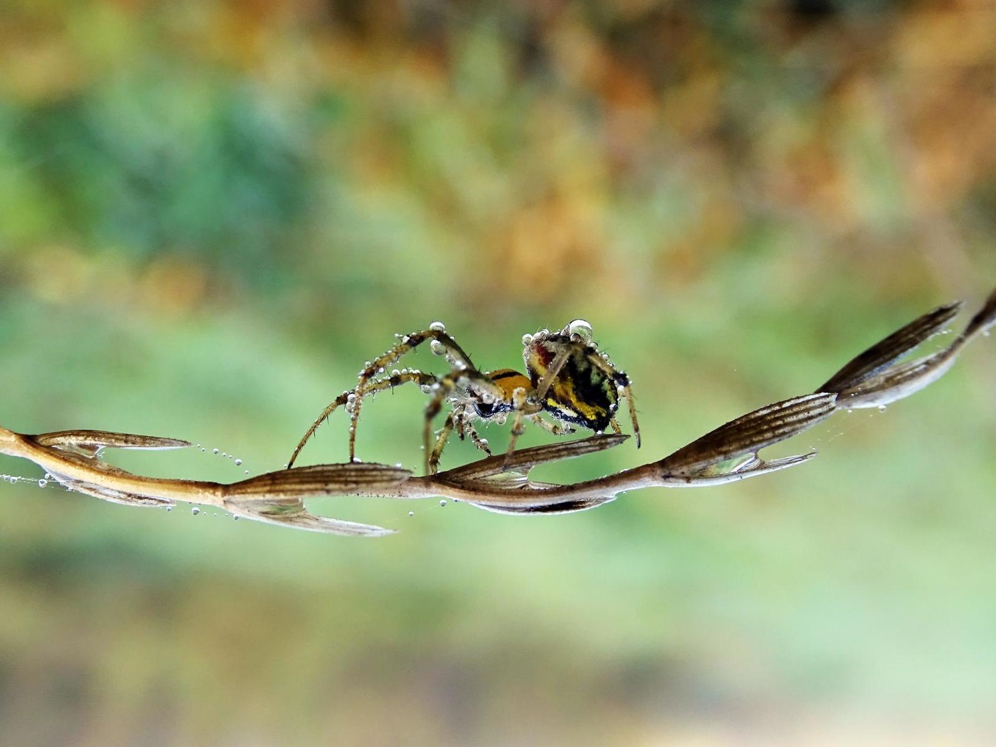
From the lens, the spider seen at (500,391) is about 4.3 centimeters away.
